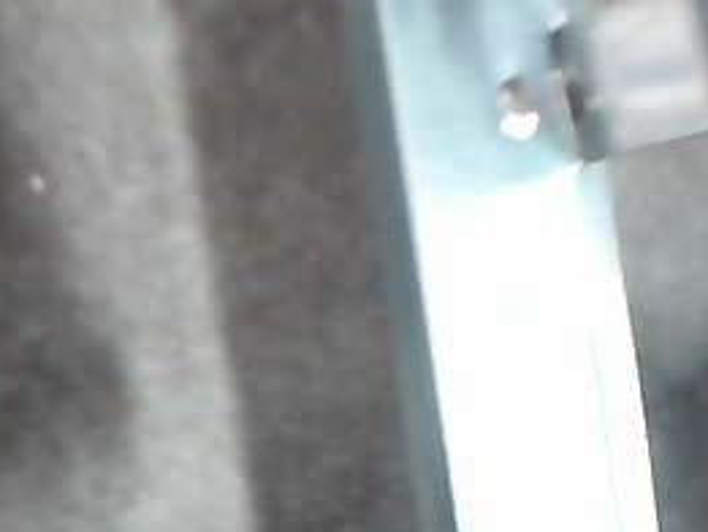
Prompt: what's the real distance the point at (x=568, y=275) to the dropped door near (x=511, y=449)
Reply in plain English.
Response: Roughly 0.8 inches in a straight line.

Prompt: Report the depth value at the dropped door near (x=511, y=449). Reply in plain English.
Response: Its depth is about 5.0 inches.

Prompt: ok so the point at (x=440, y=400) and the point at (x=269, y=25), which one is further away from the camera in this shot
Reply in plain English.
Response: The point at (x=269, y=25), I'd say.

